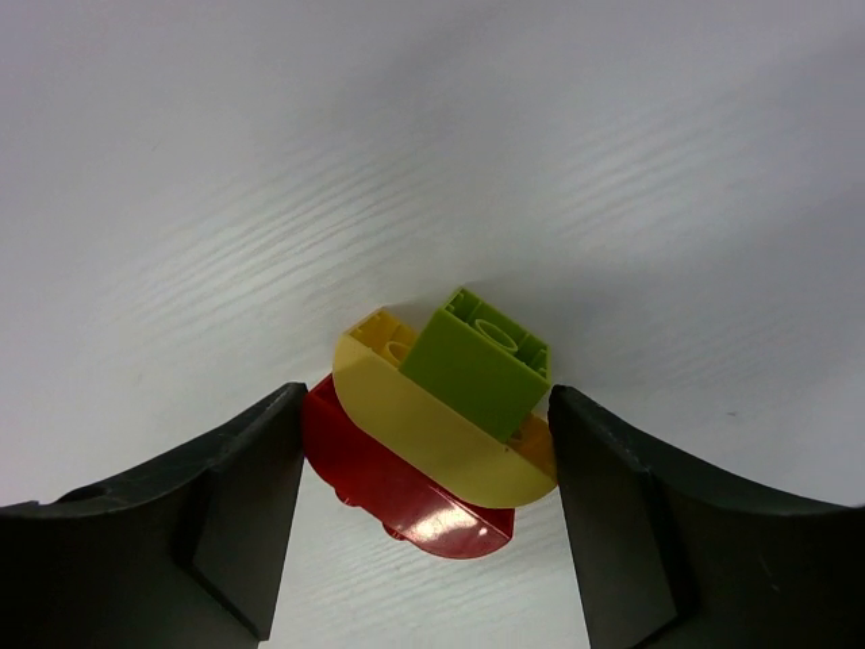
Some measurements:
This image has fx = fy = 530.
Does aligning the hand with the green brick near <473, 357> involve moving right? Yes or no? Yes.
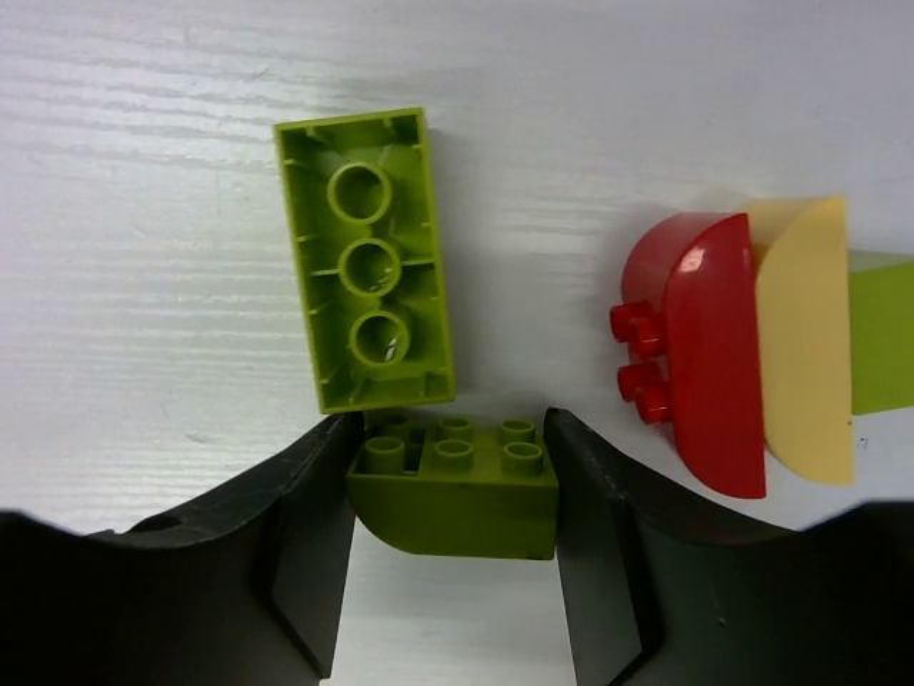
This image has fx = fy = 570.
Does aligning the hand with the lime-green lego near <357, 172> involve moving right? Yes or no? No.
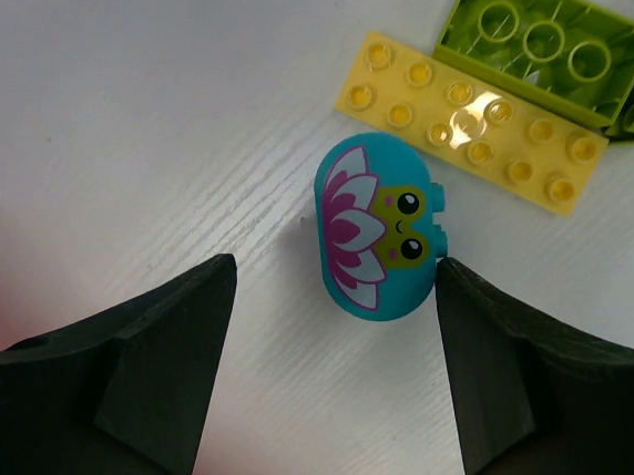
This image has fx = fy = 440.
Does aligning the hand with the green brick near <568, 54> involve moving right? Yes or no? Yes.
